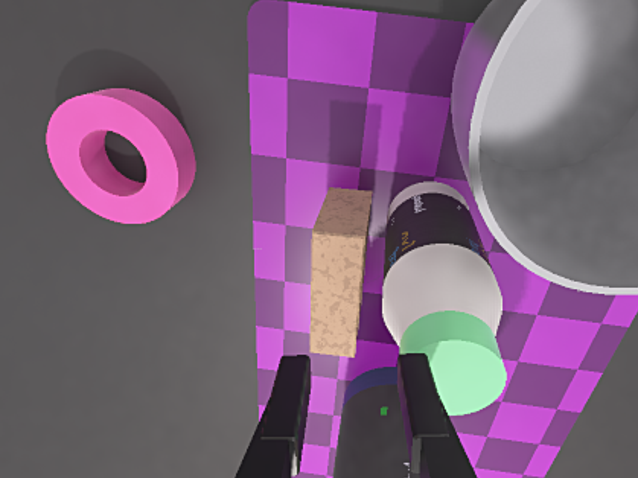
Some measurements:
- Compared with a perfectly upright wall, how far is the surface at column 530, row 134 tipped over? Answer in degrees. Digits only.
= 90
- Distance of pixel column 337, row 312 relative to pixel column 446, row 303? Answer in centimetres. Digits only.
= 6.8
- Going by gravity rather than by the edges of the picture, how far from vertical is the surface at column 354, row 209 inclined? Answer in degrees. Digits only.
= 0
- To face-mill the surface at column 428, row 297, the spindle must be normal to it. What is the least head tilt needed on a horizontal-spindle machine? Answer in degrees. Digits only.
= 21
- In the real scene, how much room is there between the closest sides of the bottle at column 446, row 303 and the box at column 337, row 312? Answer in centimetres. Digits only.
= 0.9
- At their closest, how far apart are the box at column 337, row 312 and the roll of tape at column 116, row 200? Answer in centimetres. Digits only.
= 7.0
